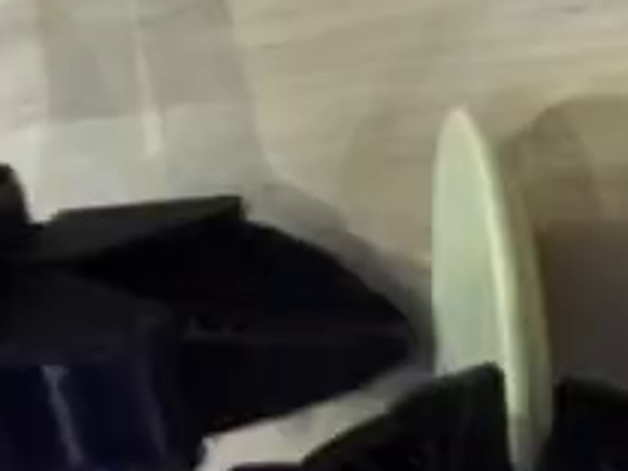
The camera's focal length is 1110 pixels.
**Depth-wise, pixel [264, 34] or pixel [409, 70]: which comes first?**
pixel [409, 70]

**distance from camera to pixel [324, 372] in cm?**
approximately 26.4 cm

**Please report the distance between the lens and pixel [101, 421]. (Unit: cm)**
approximately 24.8 cm

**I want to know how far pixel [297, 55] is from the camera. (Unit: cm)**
approximately 32.5 cm

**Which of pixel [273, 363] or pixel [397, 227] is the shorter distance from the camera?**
pixel [273, 363]

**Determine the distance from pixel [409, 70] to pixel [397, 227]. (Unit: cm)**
approximately 4.2 cm

